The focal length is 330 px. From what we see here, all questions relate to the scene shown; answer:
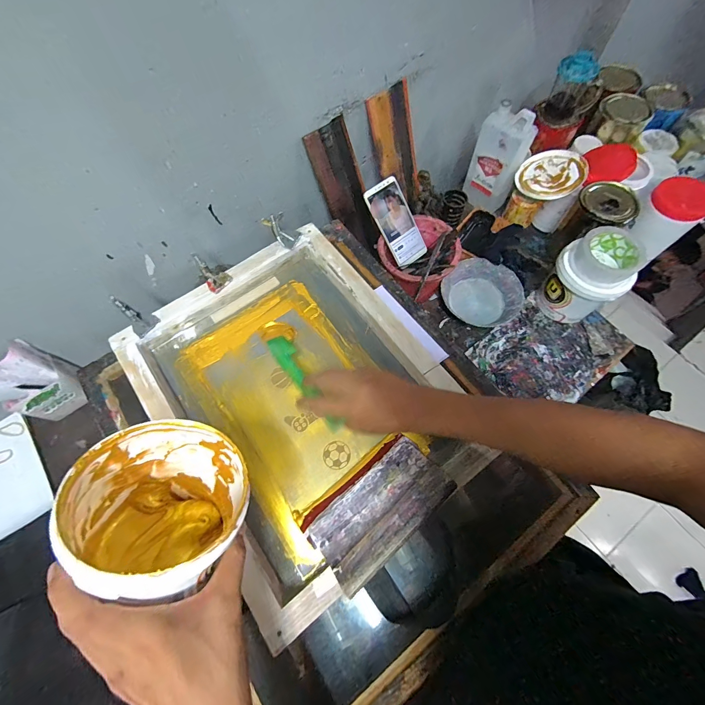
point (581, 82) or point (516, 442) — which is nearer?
point (516, 442)

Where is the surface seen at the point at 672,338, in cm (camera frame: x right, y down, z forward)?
(148.5, -6.4, 153.1)

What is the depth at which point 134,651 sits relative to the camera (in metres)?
0.210

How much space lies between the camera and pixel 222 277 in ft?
1.718

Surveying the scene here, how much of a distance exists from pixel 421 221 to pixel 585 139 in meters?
0.480

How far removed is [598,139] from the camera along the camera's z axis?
0.762 metres

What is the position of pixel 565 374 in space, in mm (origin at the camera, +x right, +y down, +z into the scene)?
(419, 43, 650)

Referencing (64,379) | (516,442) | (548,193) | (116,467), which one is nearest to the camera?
(116,467)

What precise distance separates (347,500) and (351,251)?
405 mm

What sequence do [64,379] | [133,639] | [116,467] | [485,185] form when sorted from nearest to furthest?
[133,639], [116,467], [64,379], [485,185]

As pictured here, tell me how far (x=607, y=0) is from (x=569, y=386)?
838 millimetres

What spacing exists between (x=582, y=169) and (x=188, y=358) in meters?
0.842

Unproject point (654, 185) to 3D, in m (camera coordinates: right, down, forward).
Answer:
(0.612, -0.339, 0.668)

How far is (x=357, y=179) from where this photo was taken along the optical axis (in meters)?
0.646

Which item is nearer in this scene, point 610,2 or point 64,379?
point 64,379

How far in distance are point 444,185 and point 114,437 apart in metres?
0.975

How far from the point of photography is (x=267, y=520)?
16.79 inches

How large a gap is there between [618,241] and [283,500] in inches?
27.28

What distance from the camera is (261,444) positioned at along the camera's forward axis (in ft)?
1.525

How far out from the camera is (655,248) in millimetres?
720

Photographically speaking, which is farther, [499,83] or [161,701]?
[499,83]

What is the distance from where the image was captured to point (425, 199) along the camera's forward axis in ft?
2.222

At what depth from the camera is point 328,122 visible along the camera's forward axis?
587 millimetres
